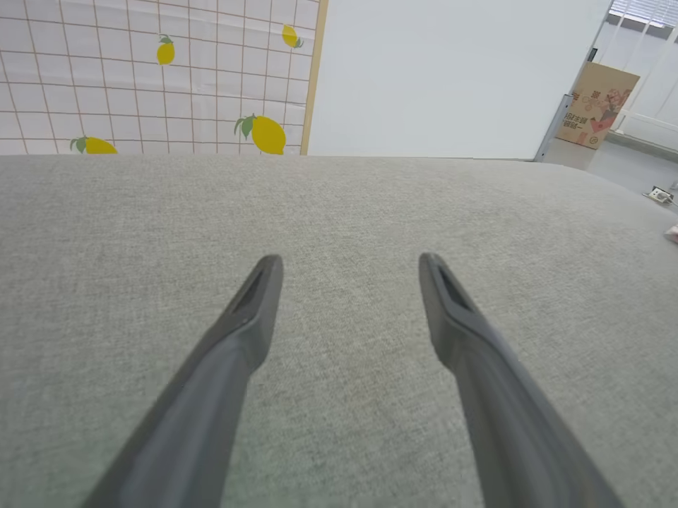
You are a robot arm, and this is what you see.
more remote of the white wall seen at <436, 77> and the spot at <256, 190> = The white wall seen at <436, 77>
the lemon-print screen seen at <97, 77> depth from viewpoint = 58 cm
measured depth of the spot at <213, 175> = 24 cm
